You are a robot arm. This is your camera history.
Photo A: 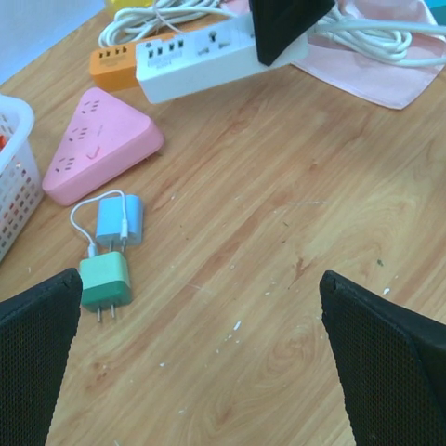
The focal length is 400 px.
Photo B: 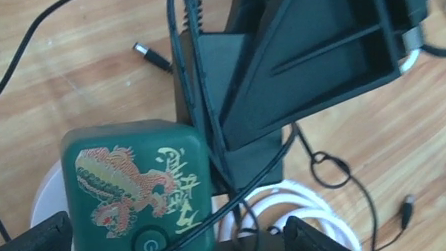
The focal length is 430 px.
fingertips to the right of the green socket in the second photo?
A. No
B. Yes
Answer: B
